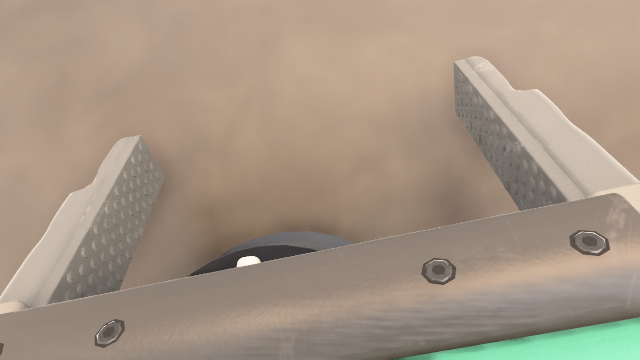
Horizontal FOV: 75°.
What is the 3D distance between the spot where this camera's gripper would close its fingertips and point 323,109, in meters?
0.03

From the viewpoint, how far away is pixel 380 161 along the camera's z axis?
171mm

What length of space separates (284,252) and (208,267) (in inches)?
0.89

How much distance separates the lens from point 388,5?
193 millimetres

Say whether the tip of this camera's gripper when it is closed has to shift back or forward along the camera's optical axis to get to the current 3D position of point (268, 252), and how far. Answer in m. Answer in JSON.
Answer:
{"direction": "back", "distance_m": 0.034}

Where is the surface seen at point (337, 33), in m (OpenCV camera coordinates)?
(0.008, -0.067, 0.192)

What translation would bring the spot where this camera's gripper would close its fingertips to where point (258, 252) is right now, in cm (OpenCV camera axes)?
(-1.0, 4.1, -3.3)

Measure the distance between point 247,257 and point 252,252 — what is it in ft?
0.04

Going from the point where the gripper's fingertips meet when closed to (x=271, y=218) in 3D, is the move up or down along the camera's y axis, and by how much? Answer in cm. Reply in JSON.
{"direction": "down", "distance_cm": 3.6}

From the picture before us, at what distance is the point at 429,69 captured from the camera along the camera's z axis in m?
0.18

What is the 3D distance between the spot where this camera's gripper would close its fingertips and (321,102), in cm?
3.6

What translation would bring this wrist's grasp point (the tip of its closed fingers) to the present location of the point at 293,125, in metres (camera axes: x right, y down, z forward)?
(-0.004, -0.003, 0.031)

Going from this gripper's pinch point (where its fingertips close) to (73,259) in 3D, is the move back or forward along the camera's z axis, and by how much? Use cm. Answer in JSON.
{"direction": "back", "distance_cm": 4.8}

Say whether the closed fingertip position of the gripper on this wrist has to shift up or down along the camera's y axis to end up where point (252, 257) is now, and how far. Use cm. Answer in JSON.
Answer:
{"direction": "down", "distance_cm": 4.0}

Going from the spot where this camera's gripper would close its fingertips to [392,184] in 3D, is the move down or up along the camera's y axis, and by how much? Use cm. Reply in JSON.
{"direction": "down", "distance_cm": 2.2}

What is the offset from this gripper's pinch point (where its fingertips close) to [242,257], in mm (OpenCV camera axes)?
(-14, 42, -34)

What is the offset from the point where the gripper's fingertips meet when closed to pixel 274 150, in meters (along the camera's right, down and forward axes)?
(-0.012, 0.008, 0.029)

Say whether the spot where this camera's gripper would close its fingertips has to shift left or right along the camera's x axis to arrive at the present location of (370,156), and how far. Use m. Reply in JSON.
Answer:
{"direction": "right", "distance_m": 0.028}

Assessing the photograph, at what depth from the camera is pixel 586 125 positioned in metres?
0.16
